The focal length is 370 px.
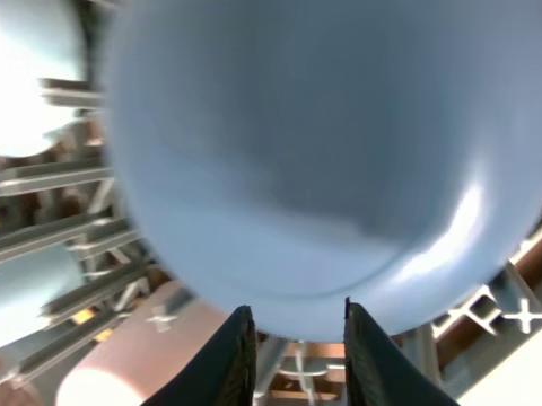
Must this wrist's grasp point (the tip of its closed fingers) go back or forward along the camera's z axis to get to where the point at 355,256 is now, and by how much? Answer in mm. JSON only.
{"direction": "forward", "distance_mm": 28}

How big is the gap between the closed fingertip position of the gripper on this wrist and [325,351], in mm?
153

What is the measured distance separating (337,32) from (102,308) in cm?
27.0

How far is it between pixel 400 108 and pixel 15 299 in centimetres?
26.9

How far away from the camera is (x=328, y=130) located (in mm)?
122

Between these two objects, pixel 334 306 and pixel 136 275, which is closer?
pixel 334 306

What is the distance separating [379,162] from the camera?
11.8 centimetres

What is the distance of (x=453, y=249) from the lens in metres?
0.120

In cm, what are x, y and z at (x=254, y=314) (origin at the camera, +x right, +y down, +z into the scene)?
(-0.6, 4.3, 14.3)

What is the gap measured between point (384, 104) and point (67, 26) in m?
0.197

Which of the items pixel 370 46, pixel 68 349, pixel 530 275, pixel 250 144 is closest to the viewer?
pixel 370 46

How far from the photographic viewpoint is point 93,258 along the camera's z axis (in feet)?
0.922

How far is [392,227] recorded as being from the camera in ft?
0.396

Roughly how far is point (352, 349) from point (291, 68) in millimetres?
88

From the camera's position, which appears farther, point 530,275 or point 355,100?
point 530,275

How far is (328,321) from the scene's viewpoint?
0.437ft

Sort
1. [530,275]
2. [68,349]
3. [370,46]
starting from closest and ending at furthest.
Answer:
[370,46], [530,275], [68,349]

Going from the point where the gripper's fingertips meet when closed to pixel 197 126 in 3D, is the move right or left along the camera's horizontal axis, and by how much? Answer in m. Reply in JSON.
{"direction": "left", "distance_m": 0.032}

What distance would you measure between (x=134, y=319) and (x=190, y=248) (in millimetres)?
92

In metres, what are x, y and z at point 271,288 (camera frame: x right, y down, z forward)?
(0.000, 0.032, 0.137)

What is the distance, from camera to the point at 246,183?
0.427ft

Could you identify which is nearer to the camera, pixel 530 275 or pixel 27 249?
pixel 530 275

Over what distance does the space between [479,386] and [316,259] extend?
0.127 metres

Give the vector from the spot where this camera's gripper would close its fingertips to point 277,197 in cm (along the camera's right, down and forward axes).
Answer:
(-0.3, -3.6, 3.3)

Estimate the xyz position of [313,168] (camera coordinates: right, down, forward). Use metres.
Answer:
(0.015, -0.012, 0.126)

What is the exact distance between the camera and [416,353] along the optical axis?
0.549ft

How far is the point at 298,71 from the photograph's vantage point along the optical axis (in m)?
0.120
